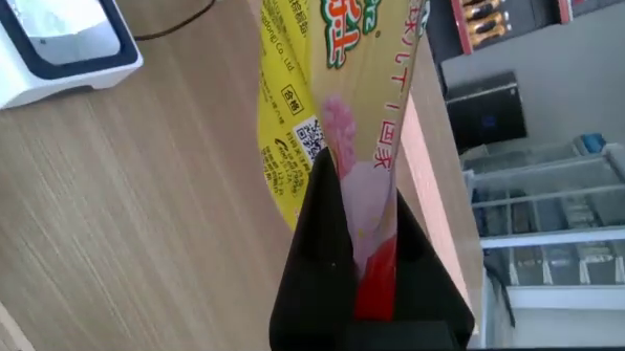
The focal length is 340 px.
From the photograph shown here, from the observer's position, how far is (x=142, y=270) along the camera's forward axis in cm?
36.0

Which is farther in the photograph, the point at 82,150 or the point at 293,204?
the point at 82,150

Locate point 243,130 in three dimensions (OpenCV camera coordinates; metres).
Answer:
(-0.104, -0.068, 0.515)

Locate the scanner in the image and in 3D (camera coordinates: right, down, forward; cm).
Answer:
(49, 40), at (-21.1, -10.9, 27.1)

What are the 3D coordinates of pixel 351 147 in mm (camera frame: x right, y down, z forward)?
(9, -7, 80)

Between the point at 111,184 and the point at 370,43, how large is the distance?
35.0 centimetres

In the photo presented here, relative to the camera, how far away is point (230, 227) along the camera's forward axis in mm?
466

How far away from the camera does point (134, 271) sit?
0.354m

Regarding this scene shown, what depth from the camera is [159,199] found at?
0.389 m

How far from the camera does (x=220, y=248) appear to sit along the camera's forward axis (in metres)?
0.449

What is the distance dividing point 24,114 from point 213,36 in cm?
26.6

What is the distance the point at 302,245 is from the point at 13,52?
300mm

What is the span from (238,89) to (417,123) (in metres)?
0.277

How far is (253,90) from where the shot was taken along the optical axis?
1.786ft

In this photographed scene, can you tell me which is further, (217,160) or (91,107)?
(217,160)

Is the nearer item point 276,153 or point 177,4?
point 276,153

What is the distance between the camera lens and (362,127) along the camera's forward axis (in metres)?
0.079

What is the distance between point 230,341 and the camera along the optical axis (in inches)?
17.29

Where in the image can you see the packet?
[338,82]
